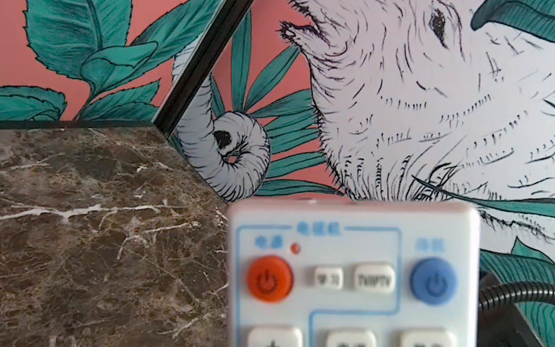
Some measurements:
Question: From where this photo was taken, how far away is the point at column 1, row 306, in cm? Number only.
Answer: 42.3

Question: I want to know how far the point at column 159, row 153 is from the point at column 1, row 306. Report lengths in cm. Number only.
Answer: 38.9

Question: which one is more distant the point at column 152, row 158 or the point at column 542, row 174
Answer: point at column 152, row 158

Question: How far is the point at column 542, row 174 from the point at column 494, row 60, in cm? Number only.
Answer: 18.9

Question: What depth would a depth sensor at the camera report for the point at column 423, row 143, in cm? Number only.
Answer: 67.0

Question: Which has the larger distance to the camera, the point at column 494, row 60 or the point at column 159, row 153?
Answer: point at column 159, row 153

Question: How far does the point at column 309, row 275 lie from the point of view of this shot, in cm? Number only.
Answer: 7.6

